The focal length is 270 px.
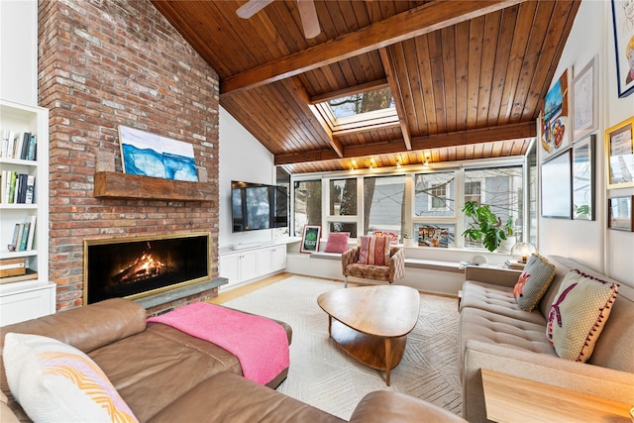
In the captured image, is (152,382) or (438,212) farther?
(438,212)

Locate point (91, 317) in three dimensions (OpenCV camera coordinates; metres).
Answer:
(-1.35, 0.64, 1.59)

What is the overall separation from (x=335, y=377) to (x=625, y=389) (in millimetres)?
1560

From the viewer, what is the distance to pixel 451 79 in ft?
10.4

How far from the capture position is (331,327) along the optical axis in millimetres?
2711

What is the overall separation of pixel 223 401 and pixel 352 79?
12.0 feet

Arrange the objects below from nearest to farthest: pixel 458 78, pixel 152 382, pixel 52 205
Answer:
pixel 152 382 < pixel 52 205 < pixel 458 78

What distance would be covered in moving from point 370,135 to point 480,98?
1.64m

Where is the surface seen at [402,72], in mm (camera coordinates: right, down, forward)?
(1019, -1650, 3164)

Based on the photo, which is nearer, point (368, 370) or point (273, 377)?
point (273, 377)

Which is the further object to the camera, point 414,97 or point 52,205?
point 414,97

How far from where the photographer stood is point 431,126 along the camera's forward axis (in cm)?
401

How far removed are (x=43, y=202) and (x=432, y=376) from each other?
353 cm

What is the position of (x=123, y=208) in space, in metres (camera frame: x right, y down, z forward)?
(-2.04, -0.03, 2.81)

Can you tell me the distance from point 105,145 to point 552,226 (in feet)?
15.6

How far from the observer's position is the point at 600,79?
1.88m

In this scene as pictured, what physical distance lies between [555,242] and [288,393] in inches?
118

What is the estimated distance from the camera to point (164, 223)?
10.5ft

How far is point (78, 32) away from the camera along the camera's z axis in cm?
248

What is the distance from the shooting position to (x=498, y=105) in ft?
11.2

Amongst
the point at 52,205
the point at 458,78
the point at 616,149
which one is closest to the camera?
the point at 616,149

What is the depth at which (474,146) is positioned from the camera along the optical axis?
4.17m

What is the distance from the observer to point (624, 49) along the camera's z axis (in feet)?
5.21
